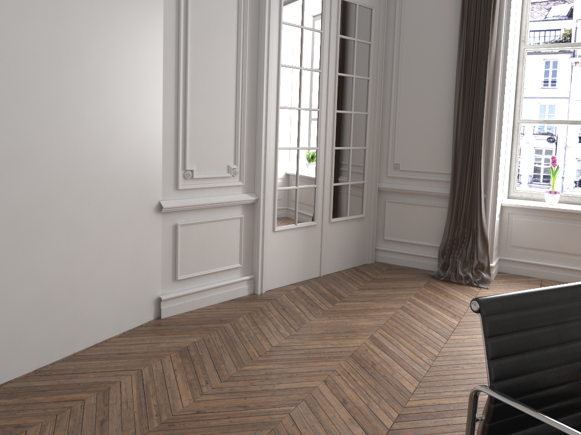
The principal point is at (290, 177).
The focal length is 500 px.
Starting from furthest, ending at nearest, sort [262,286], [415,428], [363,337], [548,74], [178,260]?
[548,74], [262,286], [178,260], [363,337], [415,428]

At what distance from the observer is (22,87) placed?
8.24ft

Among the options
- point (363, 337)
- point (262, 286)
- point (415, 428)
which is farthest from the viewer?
point (262, 286)

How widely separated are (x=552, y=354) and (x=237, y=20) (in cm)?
311

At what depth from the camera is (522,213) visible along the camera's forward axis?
4802 mm

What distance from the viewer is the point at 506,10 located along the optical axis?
4.42 meters

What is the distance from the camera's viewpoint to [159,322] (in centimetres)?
340

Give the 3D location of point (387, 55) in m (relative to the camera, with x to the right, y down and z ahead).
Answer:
(0.97, -1.21, 5.00)

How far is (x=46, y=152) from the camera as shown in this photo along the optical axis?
8.69 ft

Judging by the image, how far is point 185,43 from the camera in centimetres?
344

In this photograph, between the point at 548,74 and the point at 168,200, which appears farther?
the point at 548,74

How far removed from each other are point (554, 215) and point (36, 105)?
4.36 metres

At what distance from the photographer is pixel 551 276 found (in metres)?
4.70

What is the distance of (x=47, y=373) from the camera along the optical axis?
2.65m

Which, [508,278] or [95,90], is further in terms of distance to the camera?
[508,278]

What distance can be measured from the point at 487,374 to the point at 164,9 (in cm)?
292

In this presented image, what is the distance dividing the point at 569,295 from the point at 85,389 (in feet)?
7.36

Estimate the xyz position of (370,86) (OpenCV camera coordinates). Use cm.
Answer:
(77, -87, 482)

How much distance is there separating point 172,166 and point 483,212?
2.80m

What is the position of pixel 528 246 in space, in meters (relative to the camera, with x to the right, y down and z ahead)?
(2.28, 0.66, 4.79)

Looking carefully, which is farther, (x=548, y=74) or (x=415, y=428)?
(x=548, y=74)

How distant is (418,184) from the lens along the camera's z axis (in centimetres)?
493

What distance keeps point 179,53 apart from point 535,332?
2.81m
